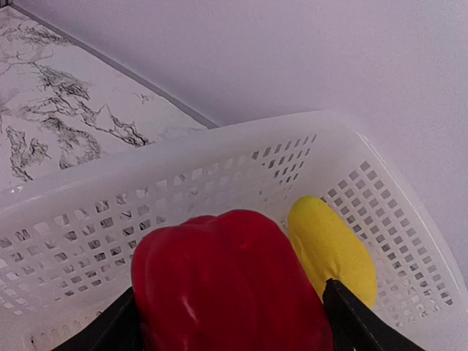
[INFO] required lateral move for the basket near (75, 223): Left
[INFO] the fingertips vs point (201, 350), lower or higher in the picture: Higher
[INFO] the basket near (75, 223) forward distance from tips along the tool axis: 2 centimetres
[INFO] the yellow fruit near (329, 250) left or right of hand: Right
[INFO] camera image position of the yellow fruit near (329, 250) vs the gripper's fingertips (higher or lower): Higher
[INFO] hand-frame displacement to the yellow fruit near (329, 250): 8 centimetres right, then 4 centimetres down, then 7 centimetres forward
